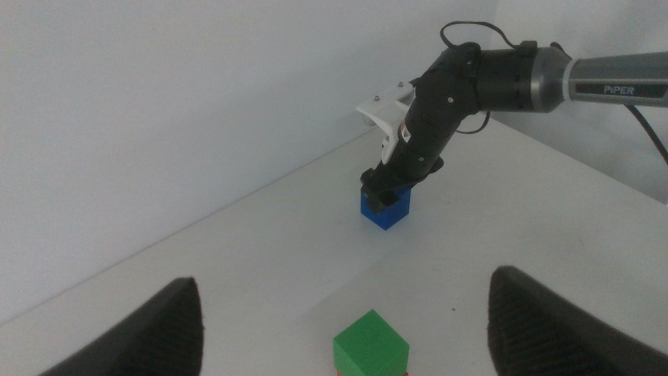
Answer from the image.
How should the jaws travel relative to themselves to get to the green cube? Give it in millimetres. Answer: 28 mm right, 222 mm down and 246 mm forward.
